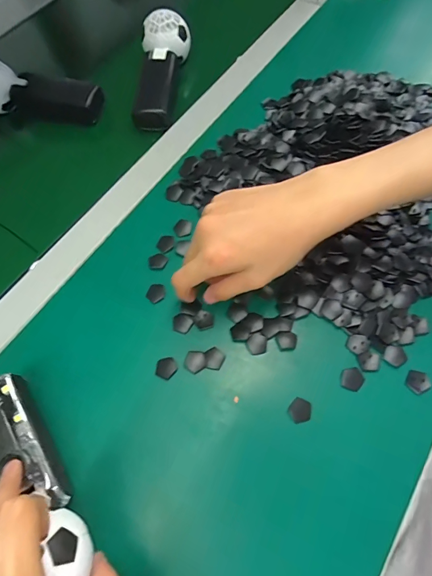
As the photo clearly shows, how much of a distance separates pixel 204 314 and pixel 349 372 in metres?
0.135

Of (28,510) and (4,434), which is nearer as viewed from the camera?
(28,510)

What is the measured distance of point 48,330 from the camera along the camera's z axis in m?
0.311

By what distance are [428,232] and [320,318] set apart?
14.8 centimetres

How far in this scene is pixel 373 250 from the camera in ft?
1.054

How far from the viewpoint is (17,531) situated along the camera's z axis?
17.8cm

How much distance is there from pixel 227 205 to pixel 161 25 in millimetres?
337

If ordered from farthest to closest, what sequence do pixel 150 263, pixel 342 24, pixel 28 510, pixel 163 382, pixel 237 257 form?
pixel 342 24
pixel 150 263
pixel 163 382
pixel 237 257
pixel 28 510

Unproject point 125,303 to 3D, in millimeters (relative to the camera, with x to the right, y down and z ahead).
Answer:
(-86, 14, 330)

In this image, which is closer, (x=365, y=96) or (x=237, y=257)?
(x=237, y=257)

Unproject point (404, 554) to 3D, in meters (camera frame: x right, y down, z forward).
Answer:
(0.158, 0.224, 0.291)

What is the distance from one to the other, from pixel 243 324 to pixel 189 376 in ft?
0.222

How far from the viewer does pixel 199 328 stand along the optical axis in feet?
1.040

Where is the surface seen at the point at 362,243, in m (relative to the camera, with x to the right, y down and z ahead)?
(0.137, -0.041, 0.324)

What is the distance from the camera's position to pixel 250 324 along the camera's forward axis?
318 mm

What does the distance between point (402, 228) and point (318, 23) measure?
506 mm

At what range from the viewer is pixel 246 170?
375 mm

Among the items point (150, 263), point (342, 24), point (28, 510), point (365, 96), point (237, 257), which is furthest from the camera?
point (342, 24)

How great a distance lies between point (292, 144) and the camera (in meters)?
0.390

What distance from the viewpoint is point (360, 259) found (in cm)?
32.0

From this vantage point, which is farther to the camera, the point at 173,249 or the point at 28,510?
the point at 173,249

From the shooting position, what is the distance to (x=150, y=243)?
0.357 metres
